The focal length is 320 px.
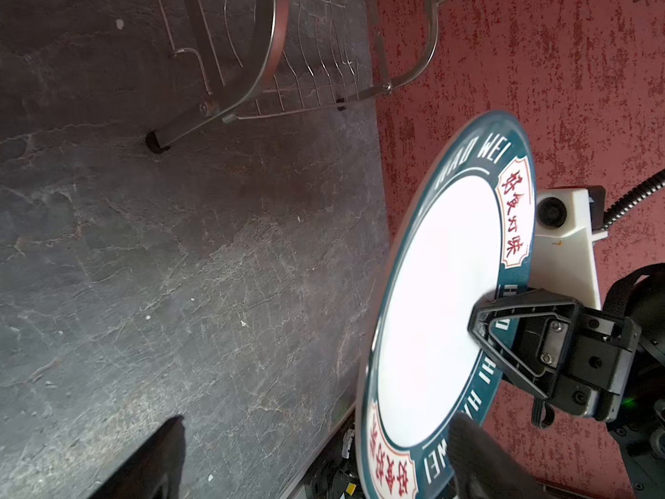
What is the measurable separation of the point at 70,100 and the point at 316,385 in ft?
1.201

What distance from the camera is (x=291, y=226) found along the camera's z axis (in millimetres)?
380

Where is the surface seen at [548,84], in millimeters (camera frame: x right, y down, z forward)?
(343, -246, 526)

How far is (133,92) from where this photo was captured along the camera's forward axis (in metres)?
0.231

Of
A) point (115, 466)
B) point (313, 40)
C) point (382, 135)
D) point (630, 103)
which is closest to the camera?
point (115, 466)

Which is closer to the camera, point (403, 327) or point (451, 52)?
point (403, 327)

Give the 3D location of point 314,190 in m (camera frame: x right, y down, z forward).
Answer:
(-0.025, -0.073, 0.426)

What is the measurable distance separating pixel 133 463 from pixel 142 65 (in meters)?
0.264

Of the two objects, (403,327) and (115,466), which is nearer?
(403,327)

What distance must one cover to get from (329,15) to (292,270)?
1.186ft

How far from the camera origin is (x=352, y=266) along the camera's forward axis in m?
0.506

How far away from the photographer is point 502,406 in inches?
25.75

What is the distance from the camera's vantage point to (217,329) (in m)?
0.287

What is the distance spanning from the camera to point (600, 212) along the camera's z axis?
0.239 m

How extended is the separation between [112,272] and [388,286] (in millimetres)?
202

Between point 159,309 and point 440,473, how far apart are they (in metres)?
0.219

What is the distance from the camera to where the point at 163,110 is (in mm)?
251

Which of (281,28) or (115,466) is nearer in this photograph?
(281,28)

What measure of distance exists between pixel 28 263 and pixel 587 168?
68.6cm

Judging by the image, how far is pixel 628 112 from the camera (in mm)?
487

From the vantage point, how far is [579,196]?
0.226m

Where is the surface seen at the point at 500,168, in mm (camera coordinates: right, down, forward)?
(87, -39, 170)

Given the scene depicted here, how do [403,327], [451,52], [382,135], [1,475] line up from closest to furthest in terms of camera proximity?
[403,327] → [1,475] → [451,52] → [382,135]
